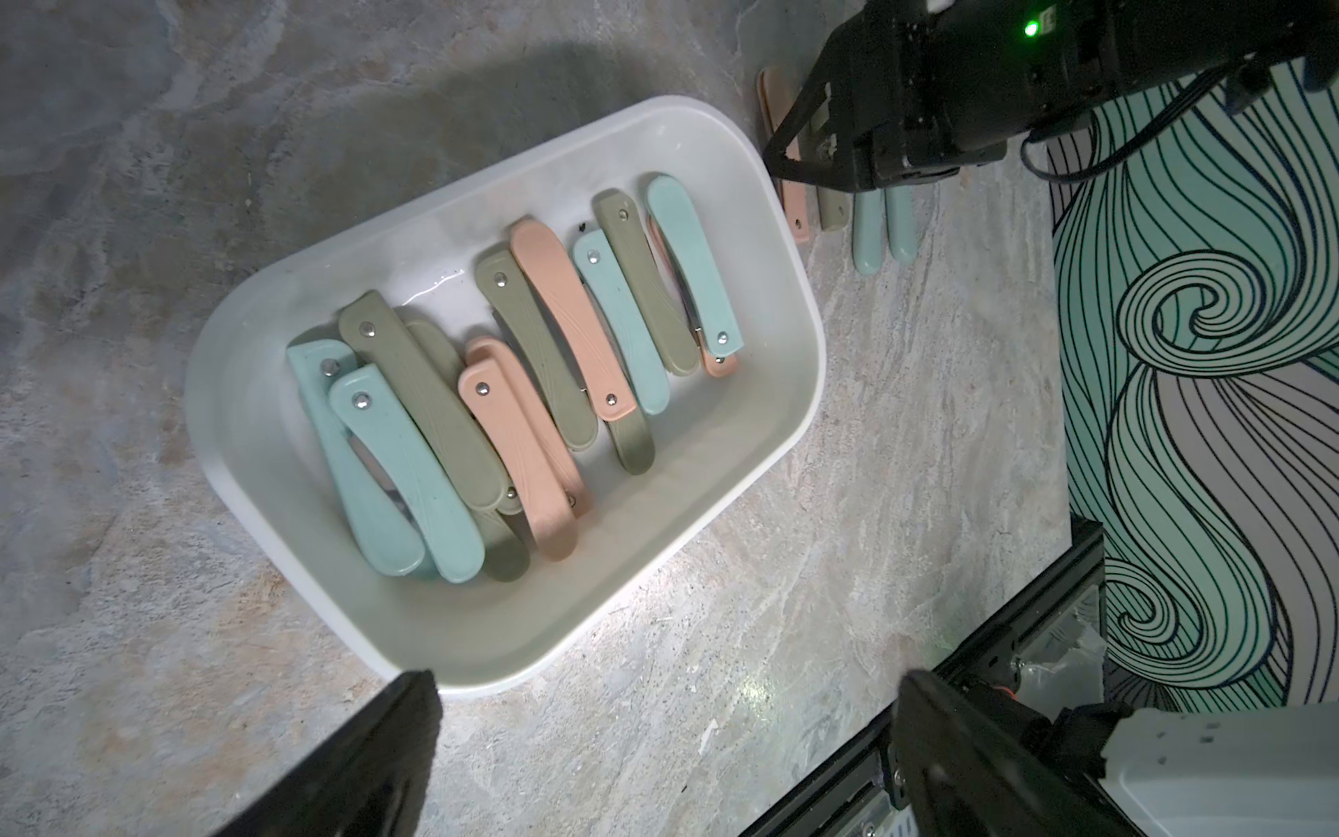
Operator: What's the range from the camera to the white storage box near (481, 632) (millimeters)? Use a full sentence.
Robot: The z-distance from the camera to the white storage box near (481, 632) is 207 millimeters.
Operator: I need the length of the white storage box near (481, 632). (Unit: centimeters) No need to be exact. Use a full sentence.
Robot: Taking its longest dimension, the white storage box near (481, 632) measures about 25 centimeters.
